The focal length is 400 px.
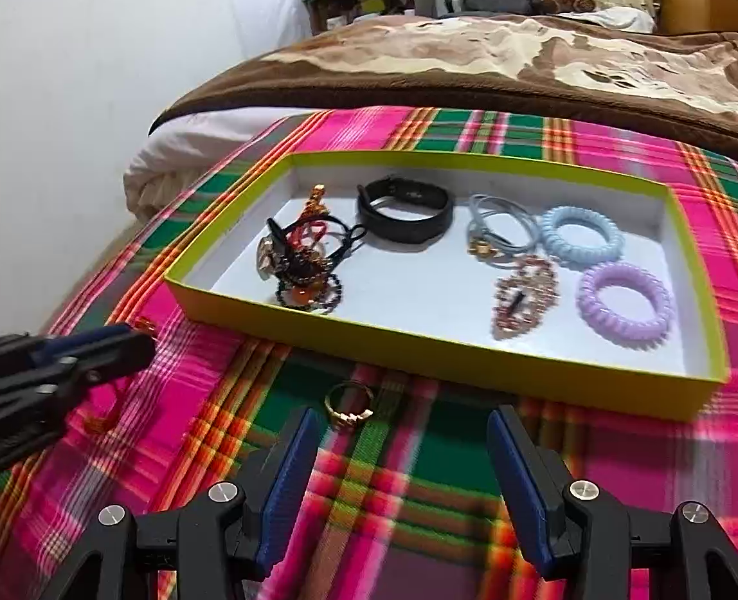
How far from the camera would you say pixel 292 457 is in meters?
0.091

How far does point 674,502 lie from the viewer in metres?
0.104

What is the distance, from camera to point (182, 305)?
8.44 inches

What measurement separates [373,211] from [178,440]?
16.8 cm

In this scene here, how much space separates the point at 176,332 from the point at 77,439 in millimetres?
94

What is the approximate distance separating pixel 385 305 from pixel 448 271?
1.58 inches

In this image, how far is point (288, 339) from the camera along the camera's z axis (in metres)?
0.189

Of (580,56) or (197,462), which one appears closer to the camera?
(197,462)

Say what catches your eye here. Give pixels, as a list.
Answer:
- white wall [50, 78]
- purple coil tie [625, 301]
- gold ring [348, 402]

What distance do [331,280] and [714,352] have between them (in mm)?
194

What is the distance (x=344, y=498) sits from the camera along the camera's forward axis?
0.139 m

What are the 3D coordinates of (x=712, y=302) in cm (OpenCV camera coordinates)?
(14.9, -0.1, 12.5)

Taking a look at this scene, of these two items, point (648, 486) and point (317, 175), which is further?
point (317, 175)

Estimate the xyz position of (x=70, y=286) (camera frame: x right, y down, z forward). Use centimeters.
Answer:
(-107.8, -6.0, 112.5)

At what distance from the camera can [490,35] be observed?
97.4cm

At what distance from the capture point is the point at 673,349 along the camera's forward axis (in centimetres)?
14.9

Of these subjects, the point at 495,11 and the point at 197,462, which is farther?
the point at 495,11

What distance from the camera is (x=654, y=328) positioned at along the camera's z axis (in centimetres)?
15.4
